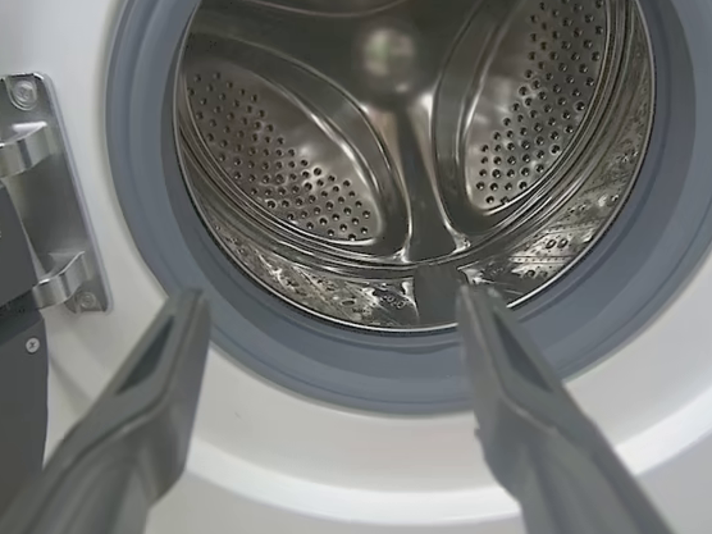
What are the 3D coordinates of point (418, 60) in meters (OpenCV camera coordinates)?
(0.066, -0.221, 0.683)

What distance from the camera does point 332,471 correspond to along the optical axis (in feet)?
1.469

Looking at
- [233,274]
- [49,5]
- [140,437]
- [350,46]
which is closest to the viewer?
[140,437]

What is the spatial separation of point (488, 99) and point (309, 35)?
8.18 inches

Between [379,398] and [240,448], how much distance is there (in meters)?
0.106

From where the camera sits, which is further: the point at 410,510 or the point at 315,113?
the point at 315,113

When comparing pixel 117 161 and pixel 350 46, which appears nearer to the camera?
pixel 117 161

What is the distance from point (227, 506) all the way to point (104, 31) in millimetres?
313

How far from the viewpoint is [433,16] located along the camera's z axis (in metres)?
0.662

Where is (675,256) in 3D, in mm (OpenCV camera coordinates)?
(183, -6, 366)

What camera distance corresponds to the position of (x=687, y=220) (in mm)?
357

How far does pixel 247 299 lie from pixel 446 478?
0.188 metres

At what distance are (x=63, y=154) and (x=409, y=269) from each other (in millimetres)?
512

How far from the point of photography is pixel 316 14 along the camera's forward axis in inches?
25.65

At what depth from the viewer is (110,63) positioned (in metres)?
0.323

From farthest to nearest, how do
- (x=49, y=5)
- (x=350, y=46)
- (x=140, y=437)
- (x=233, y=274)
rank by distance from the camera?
1. (x=350, y=46)
2. (x=233, y=274)
3. (x=49, y=5)
4. (x=140, y=437)

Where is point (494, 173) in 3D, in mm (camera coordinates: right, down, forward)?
(161, -109, 745)

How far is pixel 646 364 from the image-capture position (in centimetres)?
40.3

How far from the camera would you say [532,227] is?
0.752 metres

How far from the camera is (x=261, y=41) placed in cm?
66.6

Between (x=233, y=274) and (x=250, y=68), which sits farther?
(x=250, y=68)

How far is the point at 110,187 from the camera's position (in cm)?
35.4

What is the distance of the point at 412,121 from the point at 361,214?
0.131 meters
